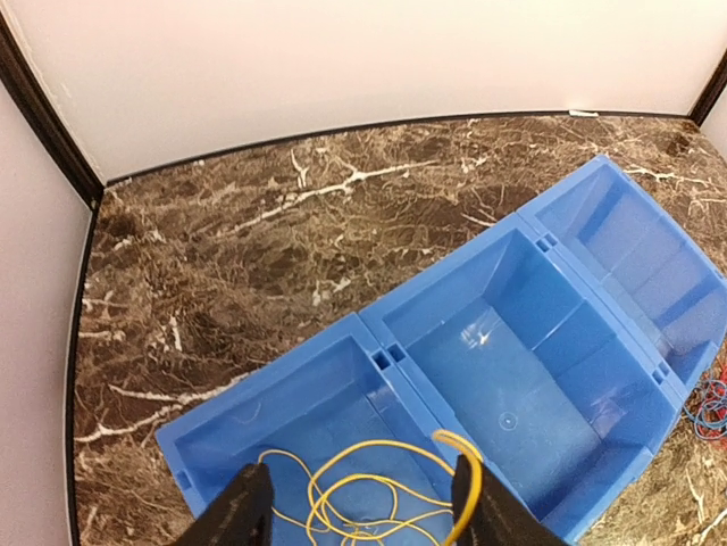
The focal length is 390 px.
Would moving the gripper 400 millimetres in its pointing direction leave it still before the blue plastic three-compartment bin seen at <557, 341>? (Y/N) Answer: N.
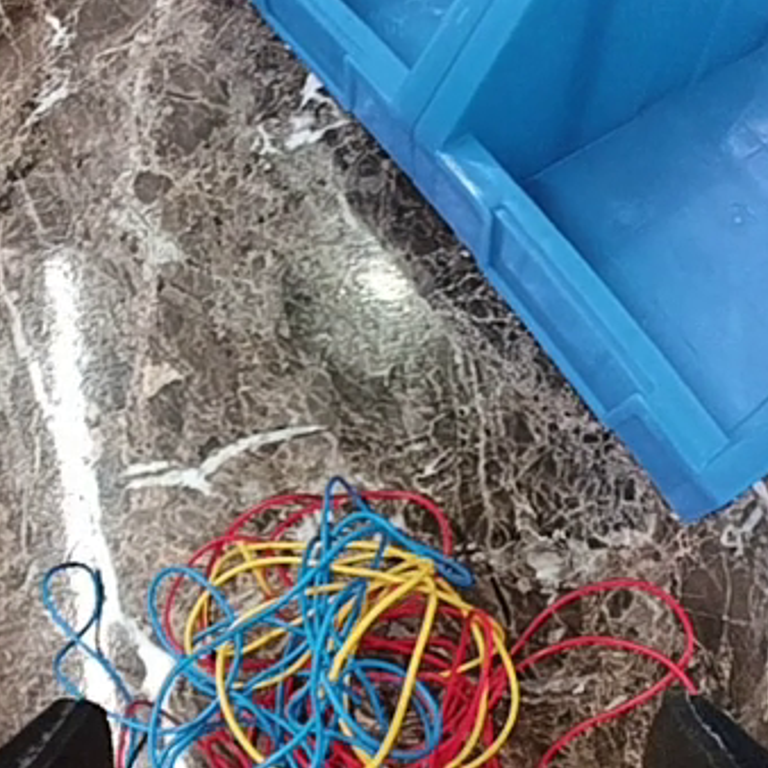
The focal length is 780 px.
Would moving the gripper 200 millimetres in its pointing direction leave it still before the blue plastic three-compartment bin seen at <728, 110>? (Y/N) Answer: Y.
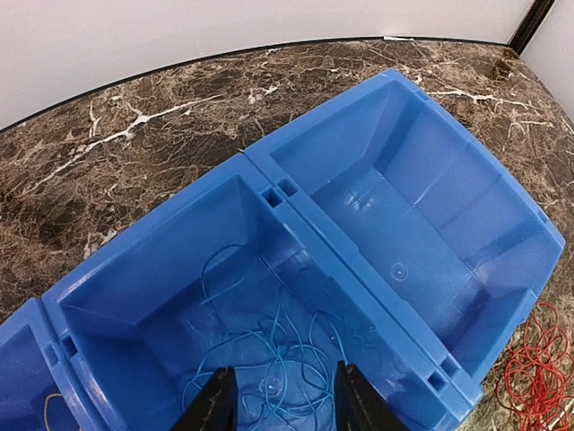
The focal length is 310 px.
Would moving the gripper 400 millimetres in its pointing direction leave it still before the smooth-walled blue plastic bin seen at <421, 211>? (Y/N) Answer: N.
